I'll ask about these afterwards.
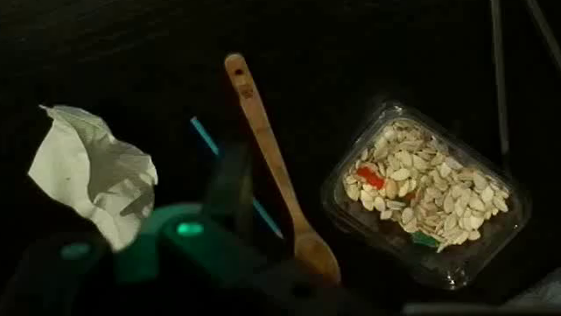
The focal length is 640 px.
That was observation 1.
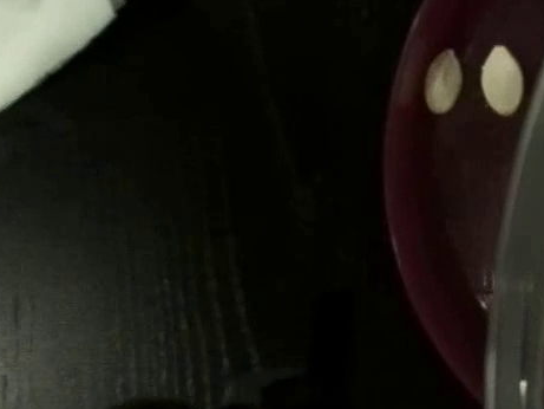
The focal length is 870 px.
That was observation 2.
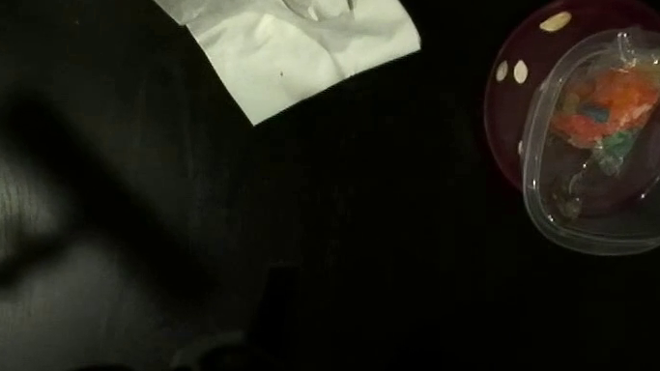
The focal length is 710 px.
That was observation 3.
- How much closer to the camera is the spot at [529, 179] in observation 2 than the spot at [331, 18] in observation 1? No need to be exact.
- 48 cm
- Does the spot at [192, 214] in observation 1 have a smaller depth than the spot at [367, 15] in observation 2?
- Yes
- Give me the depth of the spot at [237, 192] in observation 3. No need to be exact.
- Around 61 cm
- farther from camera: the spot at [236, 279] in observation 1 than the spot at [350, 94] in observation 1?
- No
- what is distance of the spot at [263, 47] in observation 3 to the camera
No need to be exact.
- Around 58 cm
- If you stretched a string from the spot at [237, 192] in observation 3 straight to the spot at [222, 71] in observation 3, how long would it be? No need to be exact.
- Around 10 cm
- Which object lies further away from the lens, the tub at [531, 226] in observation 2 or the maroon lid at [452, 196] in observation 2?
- The maroon lid
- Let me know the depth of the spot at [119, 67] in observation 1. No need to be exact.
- Around 69 cm
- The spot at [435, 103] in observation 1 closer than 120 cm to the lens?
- Yes
